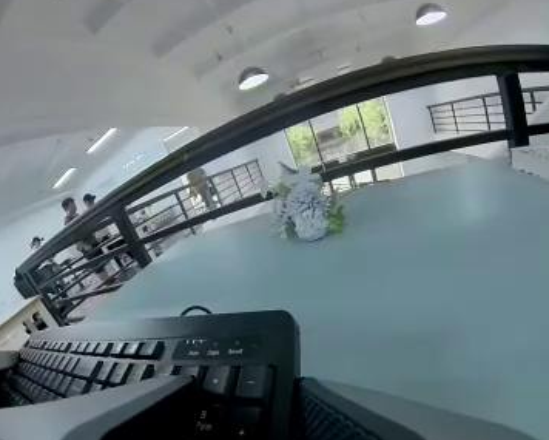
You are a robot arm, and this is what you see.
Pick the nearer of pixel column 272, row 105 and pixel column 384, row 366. pixel column 384, row 366
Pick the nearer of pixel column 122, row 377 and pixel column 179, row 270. pixel column 122, row 377
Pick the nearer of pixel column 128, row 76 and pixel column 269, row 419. pixel column 269, row 419
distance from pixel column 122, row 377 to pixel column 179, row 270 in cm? about 33.6 centimeters
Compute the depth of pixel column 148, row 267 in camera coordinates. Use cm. about 51.1 centimeters
